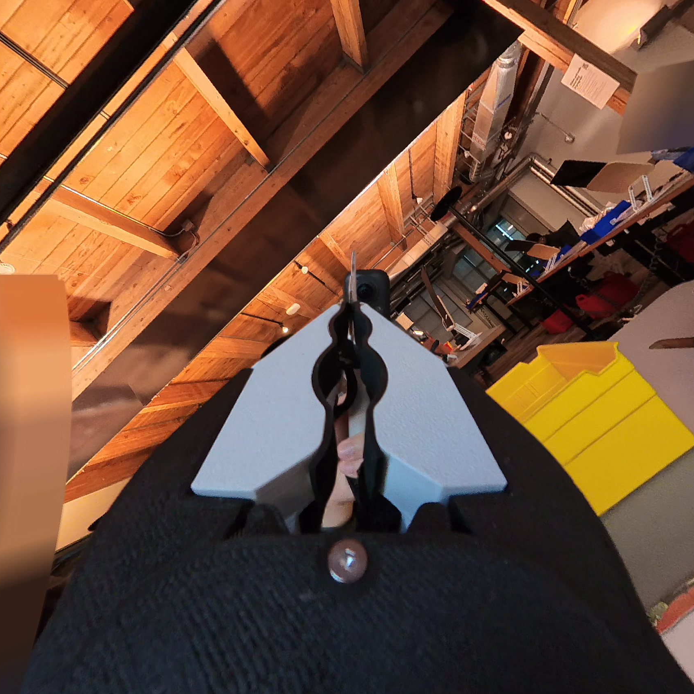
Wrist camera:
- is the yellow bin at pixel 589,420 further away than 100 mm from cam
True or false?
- true
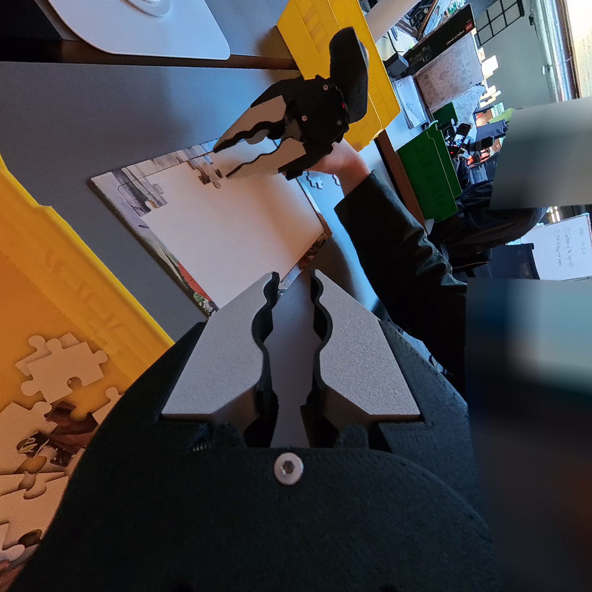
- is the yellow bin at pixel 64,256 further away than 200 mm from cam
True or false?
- false
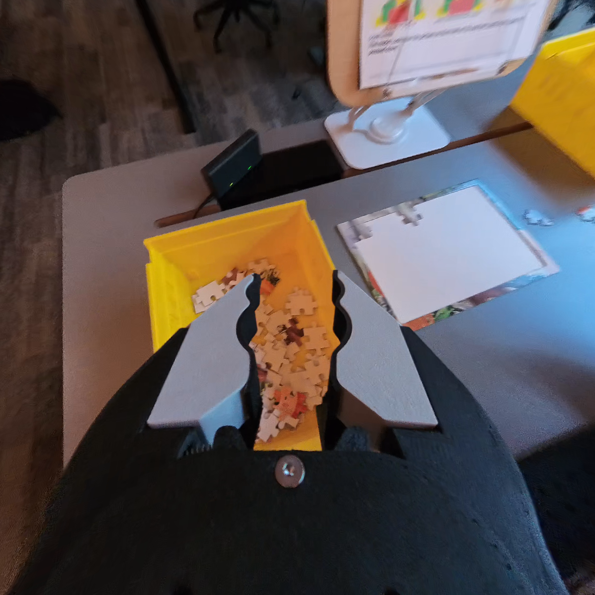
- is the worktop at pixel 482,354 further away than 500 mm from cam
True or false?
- false
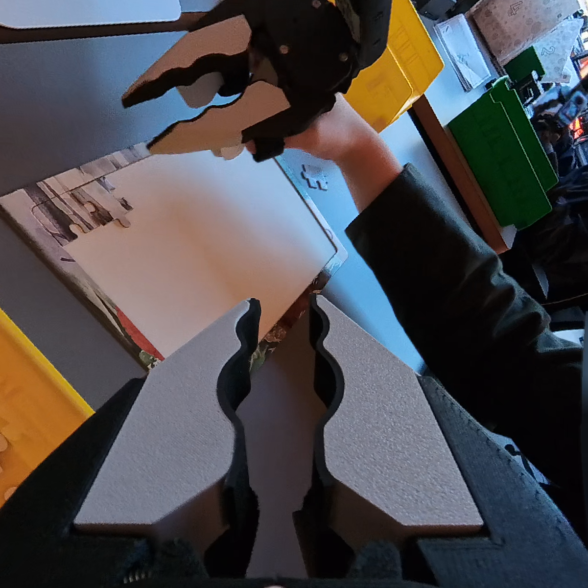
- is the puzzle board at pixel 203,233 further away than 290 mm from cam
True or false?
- true
